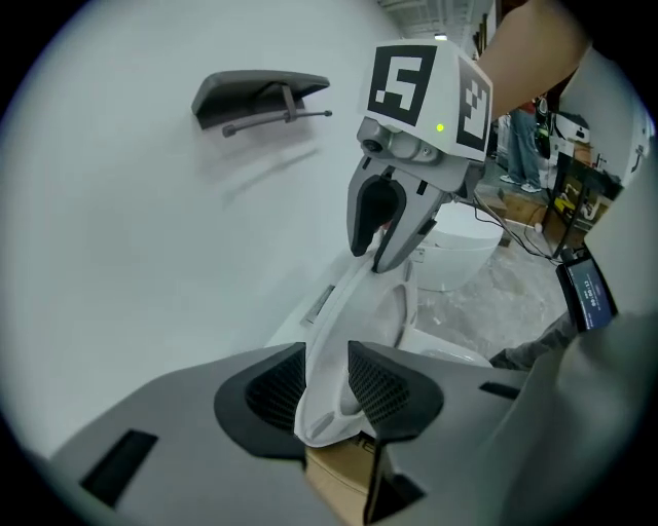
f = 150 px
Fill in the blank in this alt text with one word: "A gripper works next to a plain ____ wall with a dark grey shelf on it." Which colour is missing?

White

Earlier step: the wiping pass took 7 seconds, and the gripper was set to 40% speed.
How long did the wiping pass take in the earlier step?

7 seconds

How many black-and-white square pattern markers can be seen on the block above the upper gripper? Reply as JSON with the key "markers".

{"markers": 2}

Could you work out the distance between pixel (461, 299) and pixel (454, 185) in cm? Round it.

113

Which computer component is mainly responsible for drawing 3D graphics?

The graphics processor (GPU)

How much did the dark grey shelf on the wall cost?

Can't tell from the photo

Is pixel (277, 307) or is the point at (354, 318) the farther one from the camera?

pixel (277, 307)

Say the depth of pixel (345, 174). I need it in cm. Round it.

52

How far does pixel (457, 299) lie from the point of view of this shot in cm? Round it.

85

